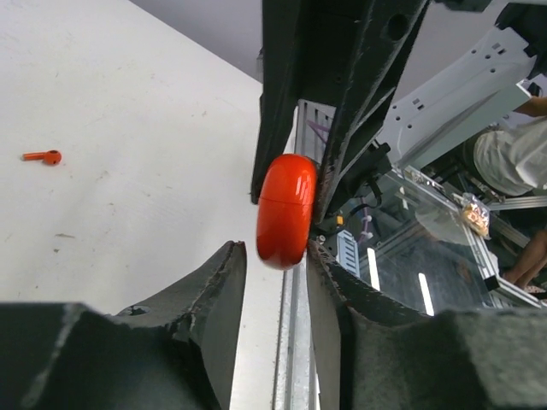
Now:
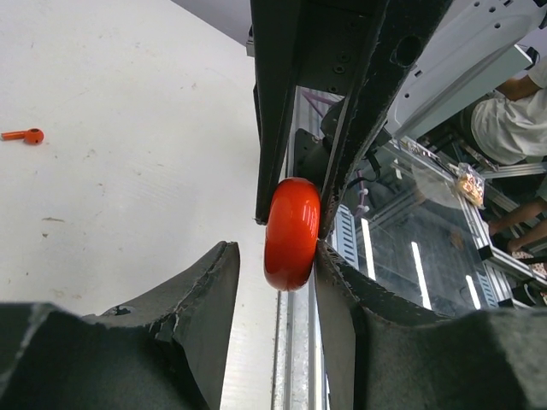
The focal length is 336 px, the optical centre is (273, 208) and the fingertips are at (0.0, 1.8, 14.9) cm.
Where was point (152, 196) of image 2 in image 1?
[160, 216]
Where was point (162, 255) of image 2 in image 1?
[168, 274]
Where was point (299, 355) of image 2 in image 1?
[299, 380]
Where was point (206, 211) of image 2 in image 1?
[212, 233]
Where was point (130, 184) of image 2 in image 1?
[139, 204]
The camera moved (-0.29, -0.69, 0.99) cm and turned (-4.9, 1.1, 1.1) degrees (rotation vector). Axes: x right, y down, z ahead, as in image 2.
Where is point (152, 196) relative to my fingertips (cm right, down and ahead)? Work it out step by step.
Match in image 1: (160, 216)
Lens distortion: small
Without the rotation = (160, 216) rotated by (4.9, -1.1, -1.1) degrees = (153, 189)
Disparity in y = 189 - 196 = -7 px, too small to triangulate
Depth by eye ~ 35.9 cm
Right of the camera = (x - centre x) * depth / focal length = (152 - 273) * 35.9 / 336 = -12.9 cm
Down from the camera = (y - centre y) * depth / focal length = (196 - 208) * 35.9 / 336 = -1.3 cm
Offset = (right, down, depth) - fingertips = (-12.9, -1.3, 35.9) - (0.0, 1.8, 14.9) = (-12.9, -3.1, 21.0) cm
Is that point where the fingertips would close? no
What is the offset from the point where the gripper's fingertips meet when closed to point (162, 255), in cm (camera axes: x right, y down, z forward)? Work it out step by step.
Match in image 1: (168, 274)
Lens distortion: small
Without the rotation = (168, 274) rotated by (4.9, -1.1, -1.1) degrees = (163, 247)
Disparity in y = 247 - 255 = -8 px, too small to triangulate
Depth by eye ~ 32.9 cm
Right of the camera = (x - centre x) * depth / focal length = (162 - 273) * 32.9 / 336 = -10.9 cm
Down from the camera = (y - centre y) * depth / focal length = (255 - 208) * 32.9 / 336 = 4.6 cm
Offset = (right, down, depth) - fingertips = (-10.9, 4.6, 32.9) - (0.0, 1.8, 14.9) = (-10.9, 2.8, 18.0) cm
Is that point where the fingertips would close? no
